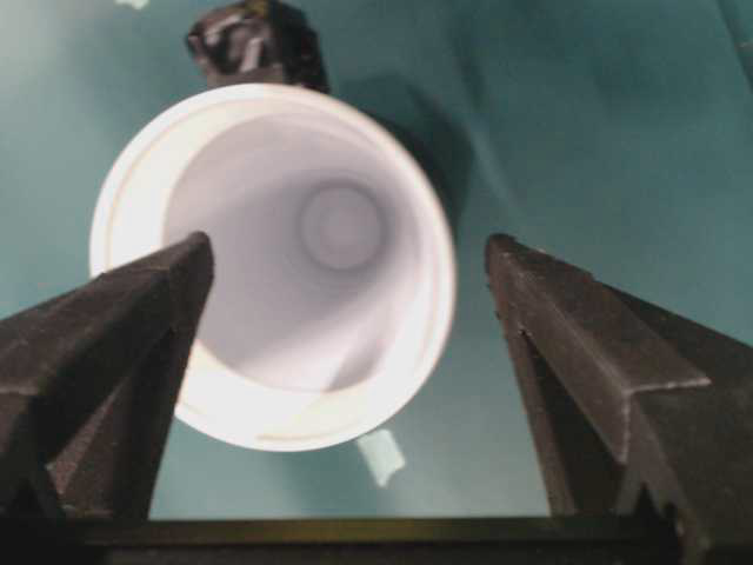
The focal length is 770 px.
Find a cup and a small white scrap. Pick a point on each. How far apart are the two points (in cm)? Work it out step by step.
Cup: pixel (325, 324), depth ≈ 21.0 cm
Small white scrap: pixel (380, 450), depth ≈ 26.4 cm
Offset across the image ≈ 4.8 cm
Depth offset = 26.4 - 21.0 = 5.4 cm
Straight-line distance = sqrt(offset across the image^2 + depth offset^2) = sqrt(4.8^2 + 5.4^2) = 7.2 cm
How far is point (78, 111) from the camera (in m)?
0.254
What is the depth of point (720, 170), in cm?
22.7
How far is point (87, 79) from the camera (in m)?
0.251
